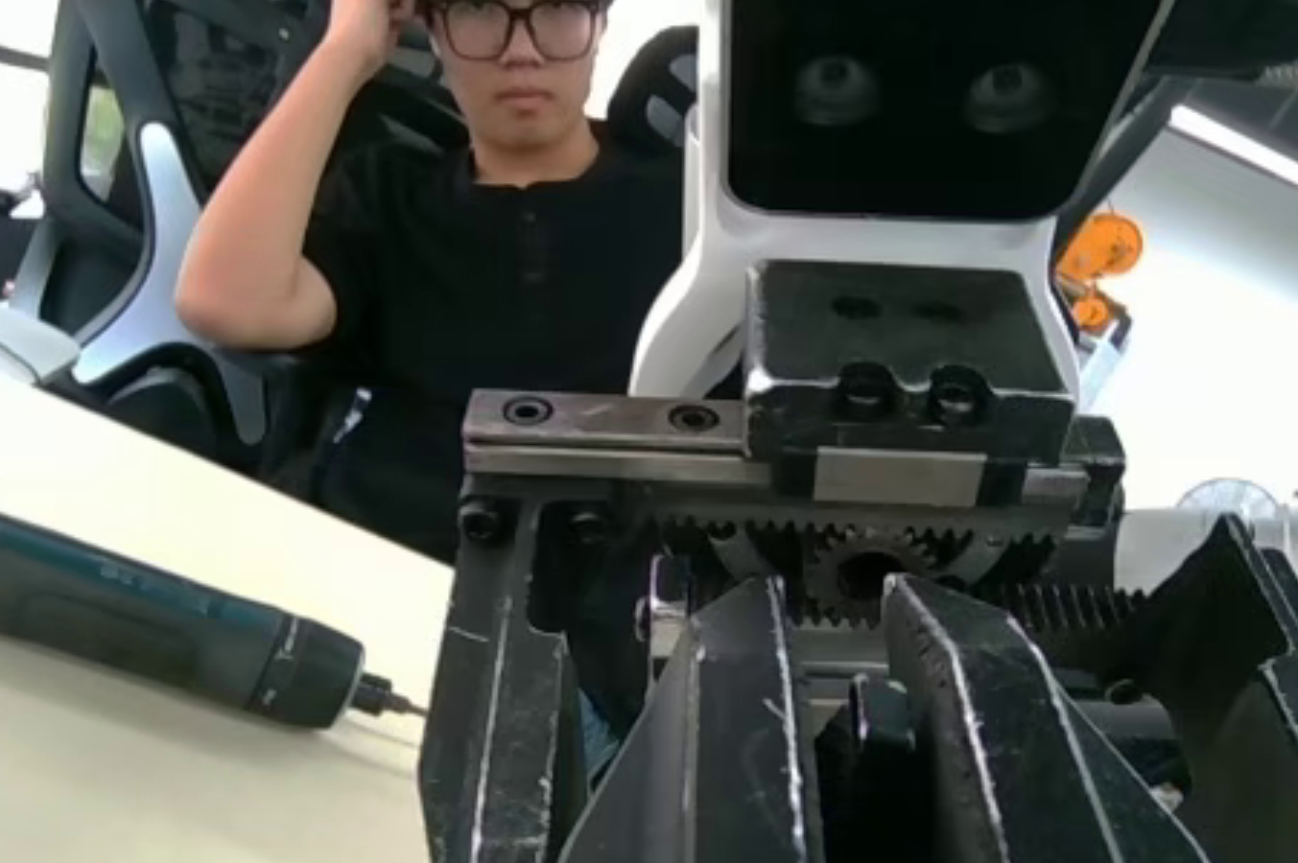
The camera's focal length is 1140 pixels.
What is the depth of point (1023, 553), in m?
0.137
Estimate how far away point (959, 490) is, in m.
0.128
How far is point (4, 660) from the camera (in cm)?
37.5
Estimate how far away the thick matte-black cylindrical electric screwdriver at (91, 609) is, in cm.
39.4
